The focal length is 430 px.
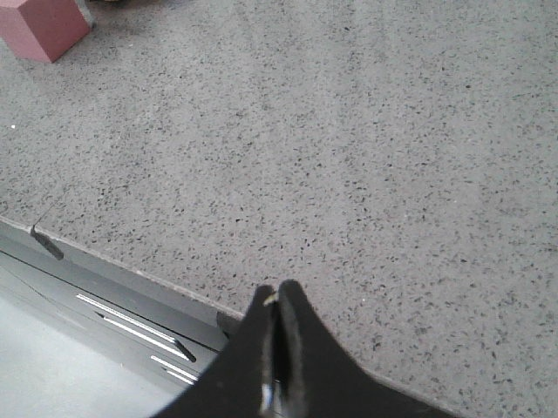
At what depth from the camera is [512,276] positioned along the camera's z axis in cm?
21.9

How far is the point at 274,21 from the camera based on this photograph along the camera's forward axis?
41.6cm

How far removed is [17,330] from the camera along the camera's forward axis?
117.1cm

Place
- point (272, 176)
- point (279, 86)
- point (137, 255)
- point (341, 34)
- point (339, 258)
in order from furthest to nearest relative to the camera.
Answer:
point (341, 34) > point (279, 86) > point (272, 176) > point (137, 255) > point (339, 258)

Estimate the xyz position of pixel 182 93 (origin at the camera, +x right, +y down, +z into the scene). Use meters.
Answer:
(-0.080, -0.090, 0.367)

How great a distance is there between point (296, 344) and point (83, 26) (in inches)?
18.68

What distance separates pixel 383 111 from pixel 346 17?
0.442ft

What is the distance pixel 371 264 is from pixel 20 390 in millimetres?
1162

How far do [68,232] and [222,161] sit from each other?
0.114m

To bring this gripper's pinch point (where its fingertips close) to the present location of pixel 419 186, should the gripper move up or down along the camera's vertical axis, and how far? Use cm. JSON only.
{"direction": "up", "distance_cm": 3.9}

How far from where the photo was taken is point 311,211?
0.873 feet

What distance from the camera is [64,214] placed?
0.301m

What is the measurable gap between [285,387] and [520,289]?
169mm

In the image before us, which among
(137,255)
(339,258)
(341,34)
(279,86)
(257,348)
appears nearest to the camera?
(257,348)

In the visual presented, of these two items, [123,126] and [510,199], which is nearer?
[510,199]

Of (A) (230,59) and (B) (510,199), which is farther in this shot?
(A) (230,59)

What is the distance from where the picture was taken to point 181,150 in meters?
0.322

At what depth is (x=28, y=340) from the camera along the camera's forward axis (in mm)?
1147

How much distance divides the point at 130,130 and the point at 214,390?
31.2cm

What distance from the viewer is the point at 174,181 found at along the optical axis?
0.303 meters

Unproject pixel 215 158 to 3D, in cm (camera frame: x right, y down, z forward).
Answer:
(-4.4, -2.9, 31.0)

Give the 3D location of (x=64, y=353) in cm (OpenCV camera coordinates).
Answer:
(-53.9, 39.6, 110.5)

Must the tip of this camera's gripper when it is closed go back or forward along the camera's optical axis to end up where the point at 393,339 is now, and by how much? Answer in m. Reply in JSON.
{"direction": "forward", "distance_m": 0.093}

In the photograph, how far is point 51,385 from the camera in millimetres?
1062

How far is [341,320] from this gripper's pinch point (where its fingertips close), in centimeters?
11.2

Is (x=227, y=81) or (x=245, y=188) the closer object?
(x=245, y=188)

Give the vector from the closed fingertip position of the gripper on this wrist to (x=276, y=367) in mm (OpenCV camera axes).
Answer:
(-3, 4, -24)
